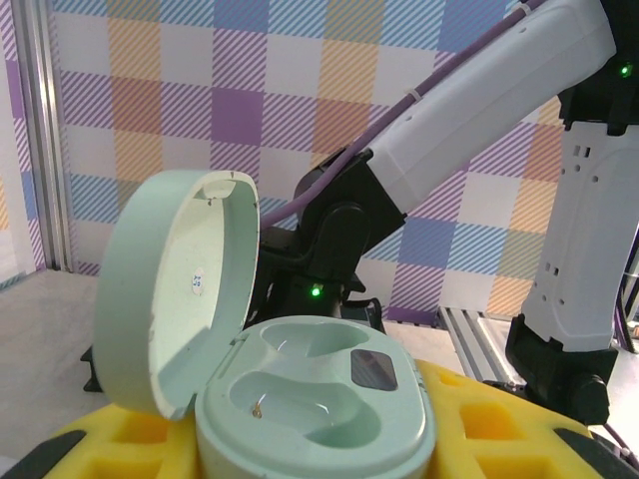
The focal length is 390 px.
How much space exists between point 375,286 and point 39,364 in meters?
0.519

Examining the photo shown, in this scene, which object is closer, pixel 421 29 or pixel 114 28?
pixel 421 29

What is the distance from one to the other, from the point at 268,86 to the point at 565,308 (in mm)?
523

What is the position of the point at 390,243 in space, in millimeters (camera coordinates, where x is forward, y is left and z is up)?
(699, -137, -6)

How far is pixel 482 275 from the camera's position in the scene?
0.701 meters

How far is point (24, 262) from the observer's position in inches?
27.35

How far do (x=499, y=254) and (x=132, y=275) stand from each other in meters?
0.725

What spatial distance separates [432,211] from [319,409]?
0.644 metres

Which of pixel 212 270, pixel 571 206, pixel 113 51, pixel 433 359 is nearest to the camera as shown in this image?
pixel 212 270

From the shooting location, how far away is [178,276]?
0.266 feet

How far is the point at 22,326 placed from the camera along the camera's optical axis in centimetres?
53.0

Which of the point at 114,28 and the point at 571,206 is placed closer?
the point at 571,206

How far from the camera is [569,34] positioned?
0.252 m

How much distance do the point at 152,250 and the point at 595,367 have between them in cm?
42.0

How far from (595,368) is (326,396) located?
38.7 cm

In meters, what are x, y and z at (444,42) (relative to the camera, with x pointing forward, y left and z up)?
(0.594, -0.200, 0.303)

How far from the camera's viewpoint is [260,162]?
67.9 centimetres

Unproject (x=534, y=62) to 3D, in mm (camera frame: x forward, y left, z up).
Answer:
(256, -146, 118)

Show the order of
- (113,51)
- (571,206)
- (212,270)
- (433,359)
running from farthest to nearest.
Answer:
(113,51)
(433,359)
(571,206)
(212,270)

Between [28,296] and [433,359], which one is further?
[28,296]

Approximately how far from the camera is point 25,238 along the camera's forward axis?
691mm

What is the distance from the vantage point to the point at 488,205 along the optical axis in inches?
26.04

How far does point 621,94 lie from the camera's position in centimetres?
27.5
